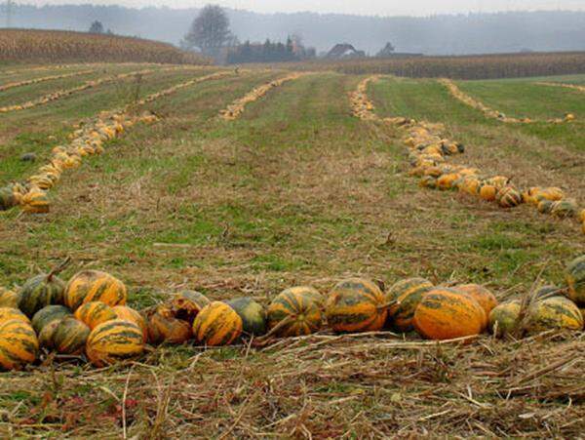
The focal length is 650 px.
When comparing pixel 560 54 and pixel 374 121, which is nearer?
pixel 374 121

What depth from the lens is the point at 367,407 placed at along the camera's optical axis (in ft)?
12.0

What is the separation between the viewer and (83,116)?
74.0 ft

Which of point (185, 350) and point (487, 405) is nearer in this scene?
point (487, 405)

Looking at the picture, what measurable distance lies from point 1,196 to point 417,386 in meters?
7.57

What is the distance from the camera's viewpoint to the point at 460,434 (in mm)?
3424

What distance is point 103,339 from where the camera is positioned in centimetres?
431

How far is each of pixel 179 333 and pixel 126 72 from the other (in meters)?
40.1

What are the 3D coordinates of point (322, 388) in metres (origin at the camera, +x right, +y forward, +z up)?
(0.18, 3.89, -1.01)

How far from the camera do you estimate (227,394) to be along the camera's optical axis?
149 inches

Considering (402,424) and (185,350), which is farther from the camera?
(185,350)

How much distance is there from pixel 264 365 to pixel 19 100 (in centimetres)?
2661

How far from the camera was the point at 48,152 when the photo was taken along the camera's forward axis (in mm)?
14805

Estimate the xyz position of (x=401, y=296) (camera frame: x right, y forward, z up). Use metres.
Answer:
(0.82, 4.92, -0.57)

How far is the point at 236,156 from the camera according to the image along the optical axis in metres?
13.8

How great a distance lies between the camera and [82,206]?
9.57 m

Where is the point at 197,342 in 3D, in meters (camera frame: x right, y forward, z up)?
(-0.69, 4.73, -0.89)

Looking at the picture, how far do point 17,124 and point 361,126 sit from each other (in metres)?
10.4

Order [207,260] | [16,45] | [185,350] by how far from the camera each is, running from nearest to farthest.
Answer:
[185,350] < [207,260] < [16,45]

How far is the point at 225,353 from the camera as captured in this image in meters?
4.55

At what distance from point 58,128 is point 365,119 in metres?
9.53

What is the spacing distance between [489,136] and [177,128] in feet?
29.0

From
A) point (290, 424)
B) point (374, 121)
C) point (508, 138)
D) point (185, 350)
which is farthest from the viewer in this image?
point (374, 121)
